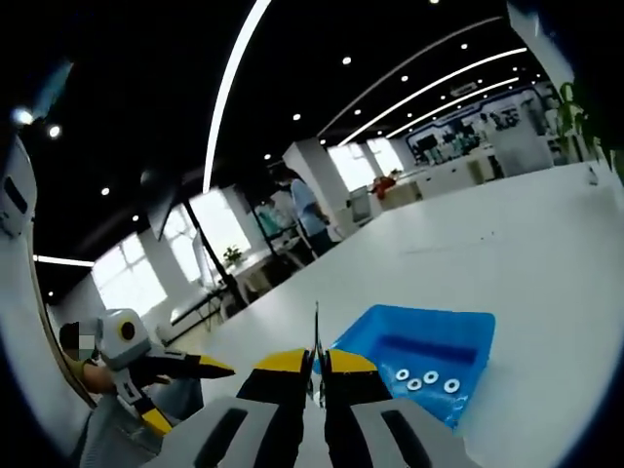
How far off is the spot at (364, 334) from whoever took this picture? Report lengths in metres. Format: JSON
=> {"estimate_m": 0.246}
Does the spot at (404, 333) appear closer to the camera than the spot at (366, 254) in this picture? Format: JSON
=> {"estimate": true}
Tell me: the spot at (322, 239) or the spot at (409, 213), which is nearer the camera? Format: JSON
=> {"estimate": "spot at (409, 213)"}
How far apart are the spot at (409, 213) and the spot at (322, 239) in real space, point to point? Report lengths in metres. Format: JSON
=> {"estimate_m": 1.360}
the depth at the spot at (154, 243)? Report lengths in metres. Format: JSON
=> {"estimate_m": 3.326}
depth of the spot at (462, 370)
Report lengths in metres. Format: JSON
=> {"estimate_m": 0.143}
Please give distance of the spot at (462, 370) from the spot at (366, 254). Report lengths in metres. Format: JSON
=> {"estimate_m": 0.513}
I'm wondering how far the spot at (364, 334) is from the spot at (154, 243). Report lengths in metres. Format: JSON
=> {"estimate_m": 4.573}
